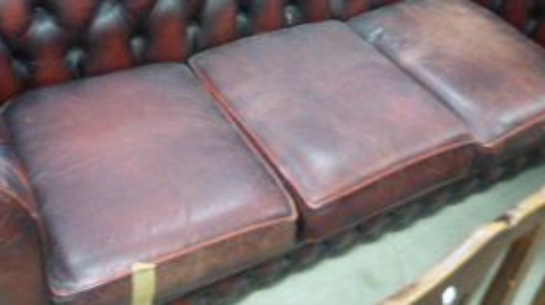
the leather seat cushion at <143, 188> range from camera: 1.871 metres
